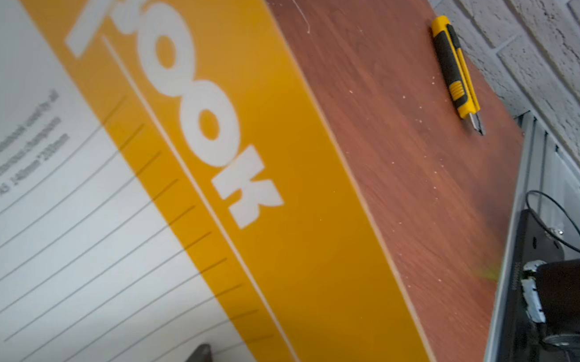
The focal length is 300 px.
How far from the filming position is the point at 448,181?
0.913 ft

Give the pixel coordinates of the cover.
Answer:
[282, 230]

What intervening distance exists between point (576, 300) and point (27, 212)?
35.5 centimetres

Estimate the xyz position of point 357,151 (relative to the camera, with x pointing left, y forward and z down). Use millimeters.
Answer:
(-54, 231, -22)

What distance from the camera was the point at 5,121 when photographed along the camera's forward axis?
0.345 feet

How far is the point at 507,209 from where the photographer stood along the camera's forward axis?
0.316m

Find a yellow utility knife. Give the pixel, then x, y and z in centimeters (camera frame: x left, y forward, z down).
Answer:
(454, 69), at (-19.2, 33.3, -12.1)

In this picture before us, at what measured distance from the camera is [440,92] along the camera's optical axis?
1.073 feet

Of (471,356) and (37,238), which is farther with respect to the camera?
(471,356)

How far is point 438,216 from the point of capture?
9.96 inches

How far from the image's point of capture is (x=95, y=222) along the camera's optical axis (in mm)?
105

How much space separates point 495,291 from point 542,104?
0.339m

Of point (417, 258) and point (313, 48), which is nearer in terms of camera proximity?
point (417, 258)

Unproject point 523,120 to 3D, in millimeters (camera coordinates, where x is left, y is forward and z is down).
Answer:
(-364, 440, -88)

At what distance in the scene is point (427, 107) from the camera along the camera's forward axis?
0.999 ft

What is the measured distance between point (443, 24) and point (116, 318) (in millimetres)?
418

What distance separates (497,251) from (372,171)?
0.164 metres

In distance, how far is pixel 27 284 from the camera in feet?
0.363

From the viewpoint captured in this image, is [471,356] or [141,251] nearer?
[141,251]
